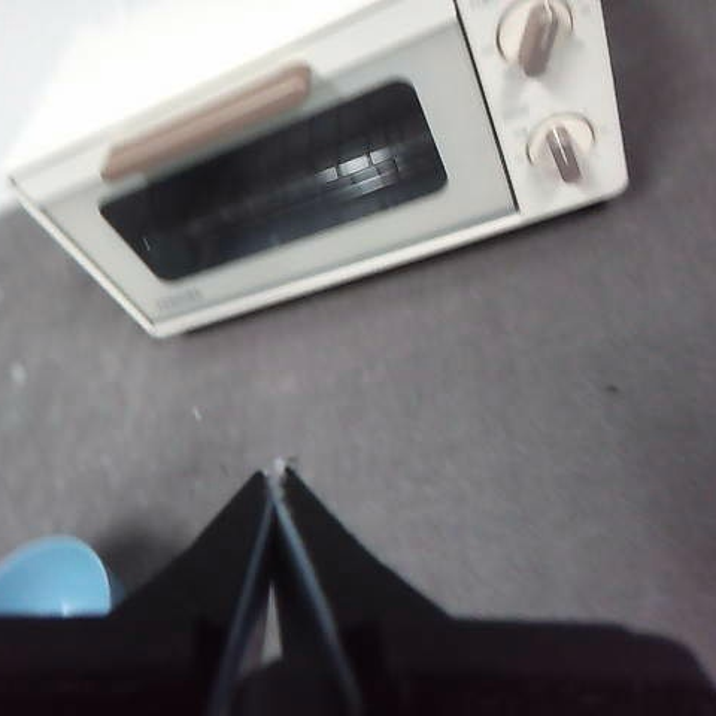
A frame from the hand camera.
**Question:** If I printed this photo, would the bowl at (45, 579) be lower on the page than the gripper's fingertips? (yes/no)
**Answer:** Yes.

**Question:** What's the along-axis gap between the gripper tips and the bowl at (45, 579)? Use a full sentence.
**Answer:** Depth-wise, along the approach, the bowl at (45, 579) lies in front of the fingers by 9.3 in.

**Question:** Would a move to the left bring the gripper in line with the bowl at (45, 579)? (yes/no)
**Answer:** Yes

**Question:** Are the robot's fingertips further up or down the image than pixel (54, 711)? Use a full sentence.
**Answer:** The robot's fingertips are further up in the image.

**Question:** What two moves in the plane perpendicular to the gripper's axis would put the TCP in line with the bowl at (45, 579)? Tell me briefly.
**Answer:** Go 5.9 in to the left and 8.6 in down.

